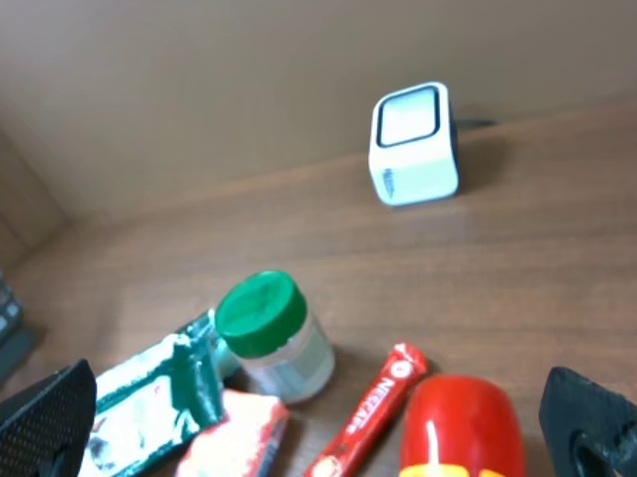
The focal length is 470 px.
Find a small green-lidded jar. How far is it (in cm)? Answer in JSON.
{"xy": [267, 326], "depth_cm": 31.1}
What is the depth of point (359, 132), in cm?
66.0
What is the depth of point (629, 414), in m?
0.071
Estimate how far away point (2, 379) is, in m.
0.570
